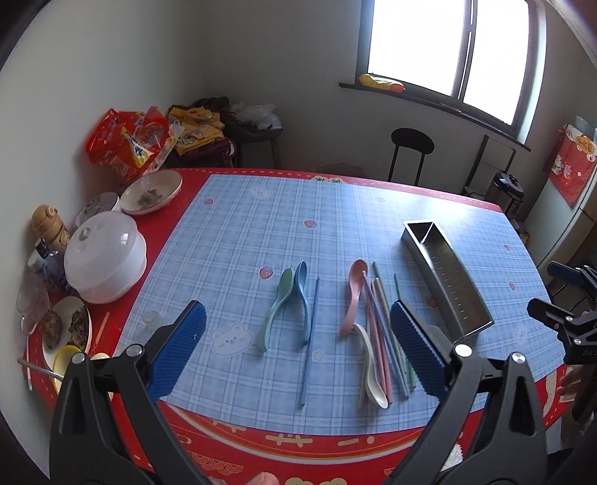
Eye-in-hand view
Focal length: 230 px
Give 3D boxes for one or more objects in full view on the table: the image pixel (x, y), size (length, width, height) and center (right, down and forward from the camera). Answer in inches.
white spoon: [373, 389]; [5.4, 1.1, 1.1]; [4.0, 7.2, 11.4] in
metal utensil tray: [465, 313]; [11.1, 4.6, 1.6]; [11.7, 2.6, 15.7] in
green spoon: [285, 287]; [5.6, 1.1, 0.9]; [-1.4, 4.2, 14.0] in
blue spoon: [300, 275]; [5.3, 0.8, 1.2]; [0.2, 3.7, 14.3] in
pink spoon: [355, 277]; [5.7, 1.2, 0.8]; [3.6, 3.6, 14.8] in

